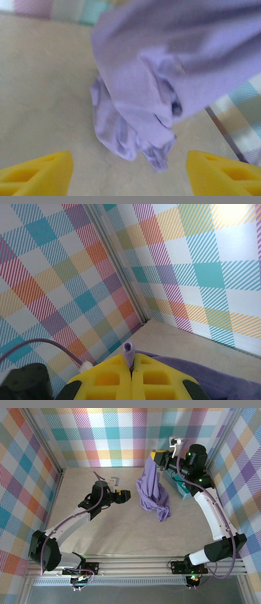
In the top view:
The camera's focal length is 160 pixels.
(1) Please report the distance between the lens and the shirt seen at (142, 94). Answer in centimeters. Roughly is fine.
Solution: 17
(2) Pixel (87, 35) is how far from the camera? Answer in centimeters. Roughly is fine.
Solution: 50
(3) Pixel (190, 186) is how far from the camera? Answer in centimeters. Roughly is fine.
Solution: 40
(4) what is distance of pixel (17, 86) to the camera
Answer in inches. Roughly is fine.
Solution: 12
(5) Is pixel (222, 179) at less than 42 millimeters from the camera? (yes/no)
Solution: no
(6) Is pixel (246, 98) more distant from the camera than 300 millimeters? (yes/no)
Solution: yes
